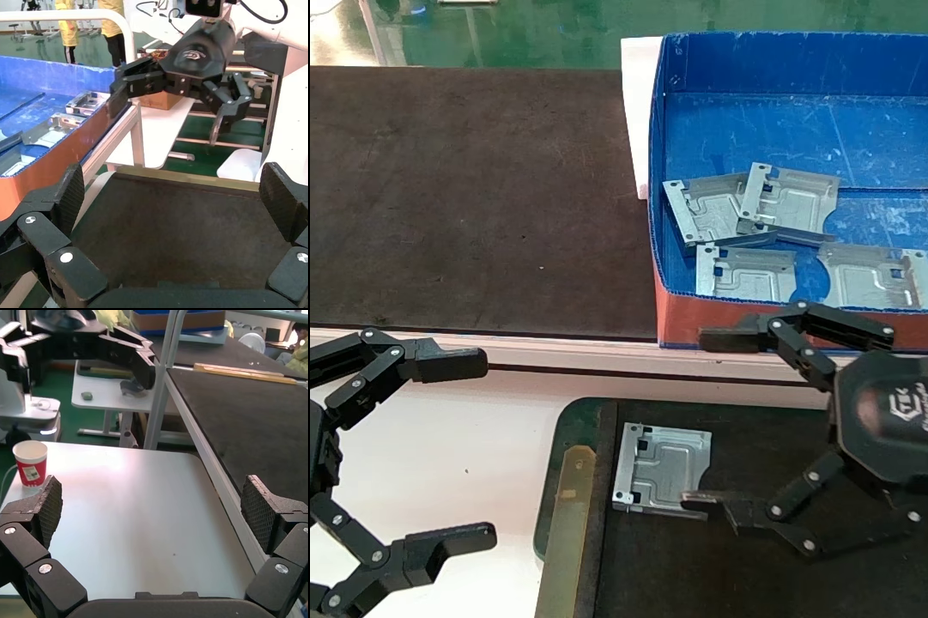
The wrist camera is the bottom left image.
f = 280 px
The red paper cup seen at 30,462: how long, in millimetres? No need to be exact.
Answer:
approx. 126 millimetres
How wide does the red paper cup seen at 30,462 measure, in millimetres? No need to be exact.
Answer:
approx. 72 millimetres
depth from camera for the white table seen at 127,522
[millimetres] No need to be exact.
Answer:
approx. 685 millimetres
